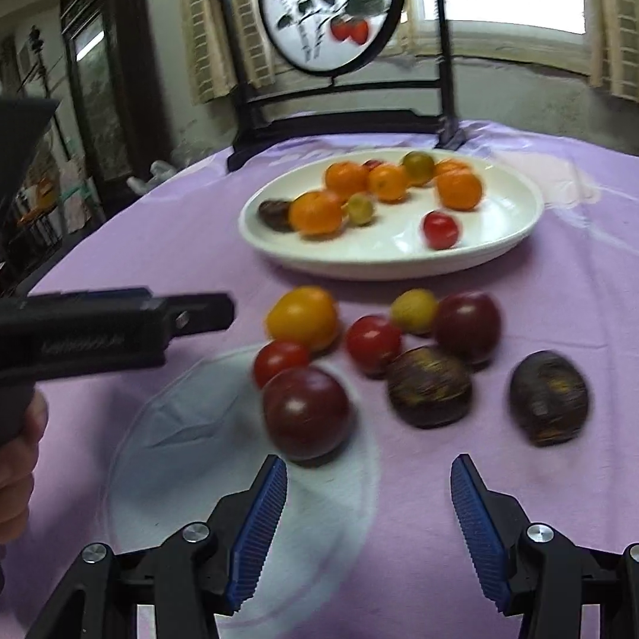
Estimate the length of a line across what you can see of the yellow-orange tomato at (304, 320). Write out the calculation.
Actual size ≈ 3.3 cm
Opposite edges: (295, 342), (318, 287)
Size in pixels = √((318 - 295)² + (342 - 287)²) = 60 px
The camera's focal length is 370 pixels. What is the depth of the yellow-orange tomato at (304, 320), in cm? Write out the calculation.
Distance from the camera = focal length × actual size / size in pixels = 370 × 3.3 / 60 = 20.4 cm
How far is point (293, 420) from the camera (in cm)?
14.6
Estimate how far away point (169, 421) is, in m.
0.189
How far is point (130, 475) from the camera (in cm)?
16.6
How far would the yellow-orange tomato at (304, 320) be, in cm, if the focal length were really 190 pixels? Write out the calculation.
Distance from the camera = focal length × actual size / size in pixels = 190 × 3.3 / 60 = 10.4 cm
